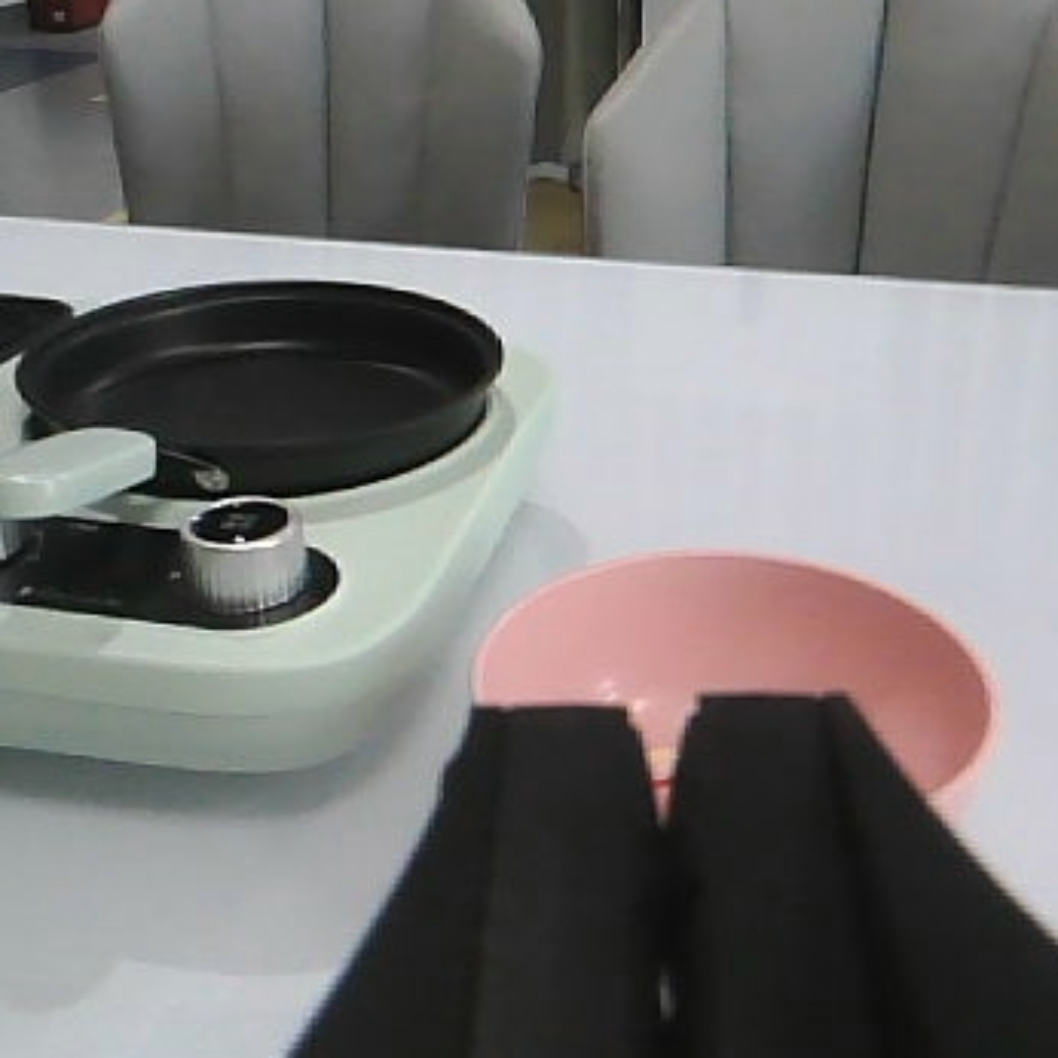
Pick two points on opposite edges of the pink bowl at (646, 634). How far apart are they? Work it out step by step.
Physical size ≈ 13.2 cm
Edge pixels: (475, 663), (988, 680)
Size in the image = √((988 − 475)² + (680 − 663)²) = 513 px
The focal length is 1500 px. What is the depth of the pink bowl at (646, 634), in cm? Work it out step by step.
Distance from the camera = focal length × physical size / size in the image = 1500 × 13.2 / 513 = 38.6 cm
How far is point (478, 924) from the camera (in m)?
0.086
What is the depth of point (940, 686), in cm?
40.2
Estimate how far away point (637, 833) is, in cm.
9.8
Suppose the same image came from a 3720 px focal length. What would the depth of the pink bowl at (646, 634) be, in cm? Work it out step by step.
Distance from the camera = focal length × physical size / size in the image = 3720 × 13.2 / 513 = 95.7 cm
